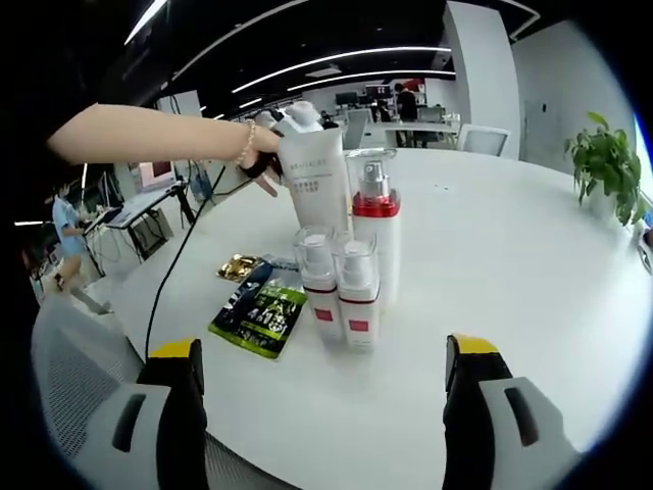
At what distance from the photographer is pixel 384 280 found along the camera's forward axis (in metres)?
0.197

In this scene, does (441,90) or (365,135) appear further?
(441,90)

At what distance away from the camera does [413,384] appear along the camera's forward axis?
152mm

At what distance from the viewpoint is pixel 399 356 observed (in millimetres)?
179

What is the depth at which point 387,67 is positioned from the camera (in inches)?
157.15

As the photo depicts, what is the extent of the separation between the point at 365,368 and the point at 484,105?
9.599ft

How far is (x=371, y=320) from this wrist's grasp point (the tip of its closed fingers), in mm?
37

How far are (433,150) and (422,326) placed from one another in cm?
94.8

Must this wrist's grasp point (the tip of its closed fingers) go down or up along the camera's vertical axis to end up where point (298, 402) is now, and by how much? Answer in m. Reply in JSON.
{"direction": "down", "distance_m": 0.087}

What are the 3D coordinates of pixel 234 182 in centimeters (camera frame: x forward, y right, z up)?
(355.2, -161.6, 115.3)

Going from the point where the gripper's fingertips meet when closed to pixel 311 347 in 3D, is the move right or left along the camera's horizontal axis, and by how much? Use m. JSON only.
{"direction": "left", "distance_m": 0.024}

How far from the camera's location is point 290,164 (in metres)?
0.178

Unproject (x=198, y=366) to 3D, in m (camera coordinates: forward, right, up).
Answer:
(0.082, -0.063, -0.061)

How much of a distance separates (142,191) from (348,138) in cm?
195.9

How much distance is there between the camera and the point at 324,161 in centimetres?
16.9

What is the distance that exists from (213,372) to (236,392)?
0.042 metres

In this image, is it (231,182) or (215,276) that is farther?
(231,182)

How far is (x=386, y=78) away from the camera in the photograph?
4.256 metres

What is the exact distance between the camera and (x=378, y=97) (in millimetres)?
4030

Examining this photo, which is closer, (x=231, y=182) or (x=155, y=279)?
(x=155, y=279)

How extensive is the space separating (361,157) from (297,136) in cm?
5.9

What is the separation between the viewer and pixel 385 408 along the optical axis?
139mm

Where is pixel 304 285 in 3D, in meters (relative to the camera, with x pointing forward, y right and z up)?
(0.166, -0.015, -0.031)

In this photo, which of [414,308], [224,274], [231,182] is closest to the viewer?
[414,308]

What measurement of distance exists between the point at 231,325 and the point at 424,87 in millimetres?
6436

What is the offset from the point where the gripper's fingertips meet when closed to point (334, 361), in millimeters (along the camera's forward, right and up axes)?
(62, -1, -58)

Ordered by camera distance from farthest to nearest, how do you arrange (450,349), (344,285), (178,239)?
1. (178,239)
2. (344,285)
3. (450,349)
